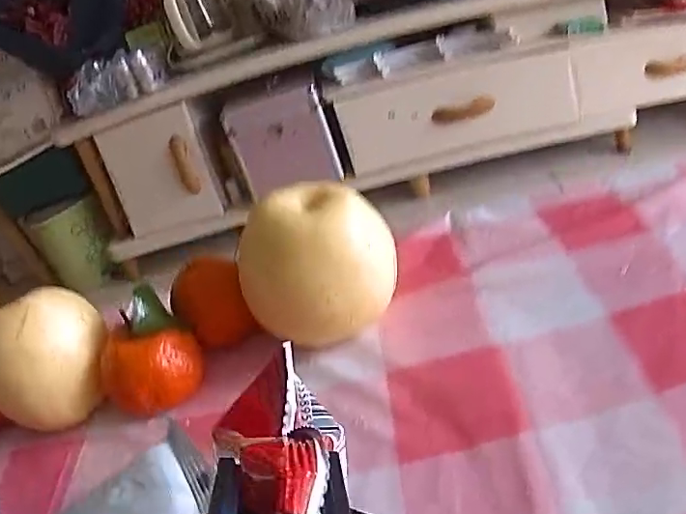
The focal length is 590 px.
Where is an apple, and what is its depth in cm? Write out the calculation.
Position in the image: (316, 249)
Edge pixels: (308, 182), (326, 346)
Size in pixels = sqrt((326 - 308)^2 + (346 - 182)^2) = 165 px
True size ≈ 8.1 cm
Depth = focal length * true size / size in pixels = 590 * 8.1 / 165 = 29.0 cm
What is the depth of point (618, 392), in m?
0.21
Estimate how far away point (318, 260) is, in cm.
26.8
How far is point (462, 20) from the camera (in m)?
1.15
